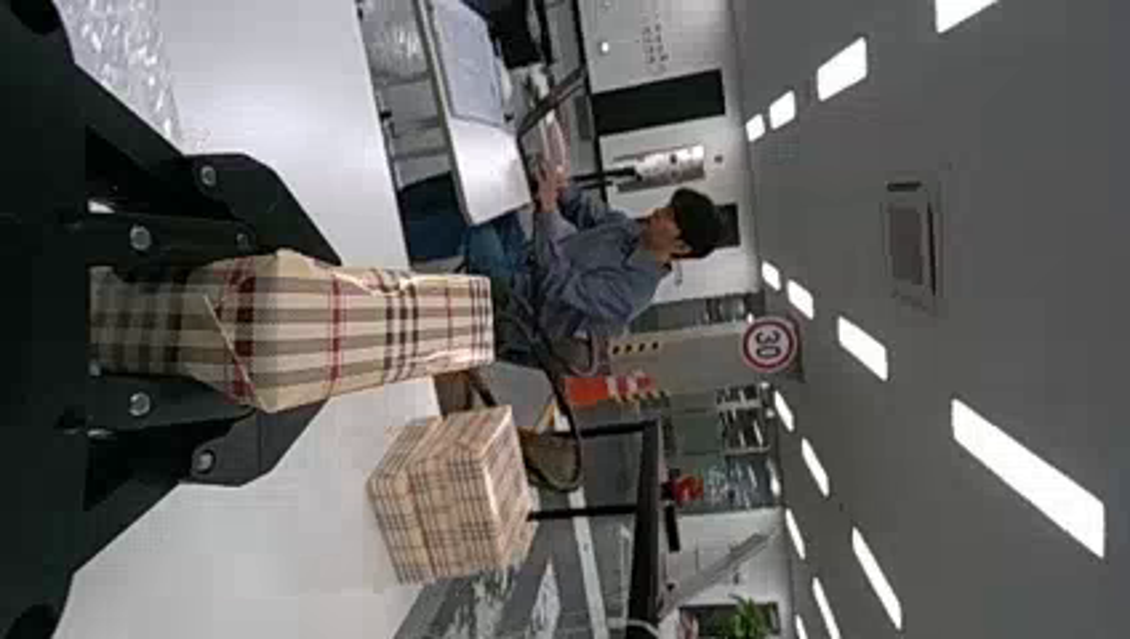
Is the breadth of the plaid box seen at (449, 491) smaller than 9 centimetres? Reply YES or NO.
NO
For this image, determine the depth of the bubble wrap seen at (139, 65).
approx. 27.1 centimetres
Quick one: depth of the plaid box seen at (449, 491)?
approx. 44.8 centimetres
